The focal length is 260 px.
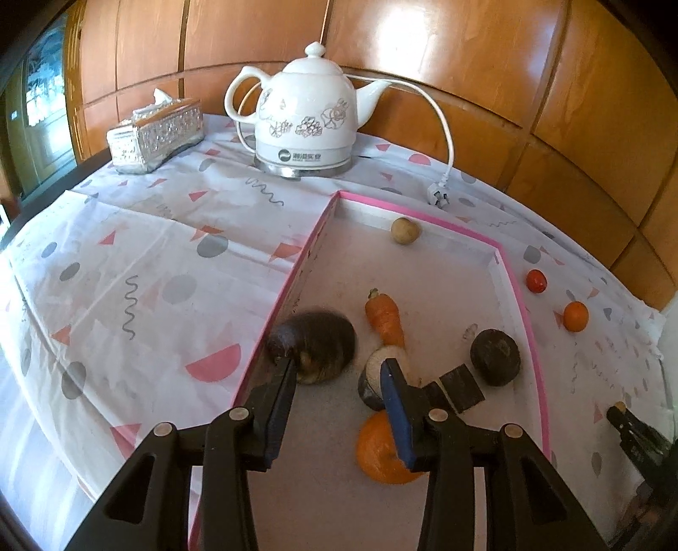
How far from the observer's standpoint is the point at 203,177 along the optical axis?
0.988ft

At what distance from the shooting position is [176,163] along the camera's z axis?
334 mm

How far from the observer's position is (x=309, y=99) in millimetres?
249

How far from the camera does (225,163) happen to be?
0.325m

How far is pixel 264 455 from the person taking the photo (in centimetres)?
6.2

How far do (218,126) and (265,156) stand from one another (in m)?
0.258

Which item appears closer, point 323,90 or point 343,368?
point 343,368

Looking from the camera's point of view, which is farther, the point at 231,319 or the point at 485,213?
the point at 485,213

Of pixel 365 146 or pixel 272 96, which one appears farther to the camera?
pixel 365 146

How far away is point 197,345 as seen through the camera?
153 mm

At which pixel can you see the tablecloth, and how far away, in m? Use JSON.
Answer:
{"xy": [139, 263], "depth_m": 0.191}

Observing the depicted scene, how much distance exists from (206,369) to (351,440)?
9.7 centimetres

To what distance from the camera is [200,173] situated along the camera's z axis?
30.9 centimetres

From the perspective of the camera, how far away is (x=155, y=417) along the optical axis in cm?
11.4

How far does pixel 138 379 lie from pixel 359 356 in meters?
0.149

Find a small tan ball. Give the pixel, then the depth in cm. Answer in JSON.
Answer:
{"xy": [405, 231], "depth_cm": 23.6}

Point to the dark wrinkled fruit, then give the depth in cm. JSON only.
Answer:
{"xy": [315, 346], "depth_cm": 13.4}

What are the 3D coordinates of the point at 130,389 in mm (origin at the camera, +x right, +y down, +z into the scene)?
(-132, 61, 120)

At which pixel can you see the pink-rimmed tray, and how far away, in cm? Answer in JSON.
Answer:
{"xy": [295, 273], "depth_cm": 17.0}

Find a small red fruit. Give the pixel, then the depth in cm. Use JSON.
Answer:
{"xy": [536, 281], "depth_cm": 24.5}

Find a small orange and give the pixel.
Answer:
(575, 316)

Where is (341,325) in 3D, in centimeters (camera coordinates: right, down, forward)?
(0.3, 1.7, 14.8)

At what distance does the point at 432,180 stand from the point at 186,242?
0.380m
